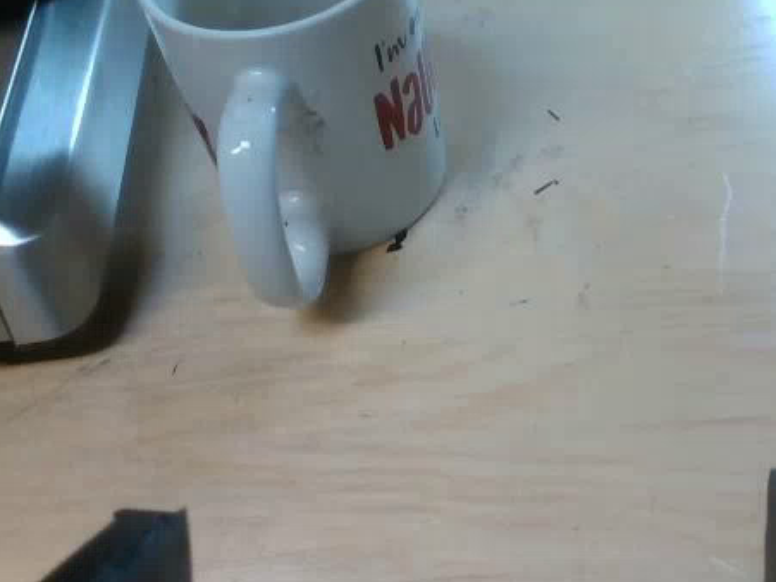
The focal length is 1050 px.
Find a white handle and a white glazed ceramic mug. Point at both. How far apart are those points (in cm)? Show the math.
White handle: pixel (281, 241), depth: about 30.4 cm
White glazed ceramic mug: pixel (277, 0), depth: about 36.7 cm
Difference across the image: about 9.0 cm
Depth difference = 36.7 - 30.4 = 6.3 cm
Distance = sqrt(difference across the image^2 + depth difference^2) = sqrt(9.0^2 + 6.3^2) = 11.0 cm
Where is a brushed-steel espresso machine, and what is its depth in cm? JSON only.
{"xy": [18, 30], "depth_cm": 37.7}
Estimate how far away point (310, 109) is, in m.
0.31
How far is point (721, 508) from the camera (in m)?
0.30
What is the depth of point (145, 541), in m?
0.10
